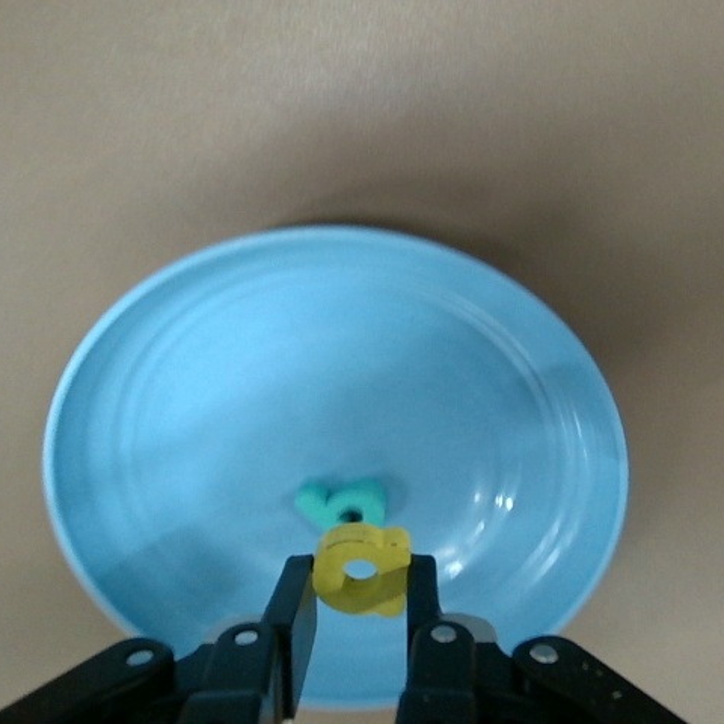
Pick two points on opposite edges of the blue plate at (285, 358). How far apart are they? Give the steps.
True size ~ 18.3 cm
Opposite edges: (45, 443), (621, 435)
Size in the image = sqrt((621 - 45)**2 + (443 - 435)**2) = 576 px
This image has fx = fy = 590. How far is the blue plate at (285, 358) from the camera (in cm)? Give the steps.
Distance = focal length * true size / size in the image = 590 * 18.3 / 576 = 18.7 cm
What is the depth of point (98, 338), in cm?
16.9
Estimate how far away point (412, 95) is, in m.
0.169
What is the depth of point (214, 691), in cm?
9.4
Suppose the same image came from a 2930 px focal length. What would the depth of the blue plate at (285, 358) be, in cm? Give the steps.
Distance = focal length * true size / size in the image = 2930 * 18.3 / 576 = 93.1 cm
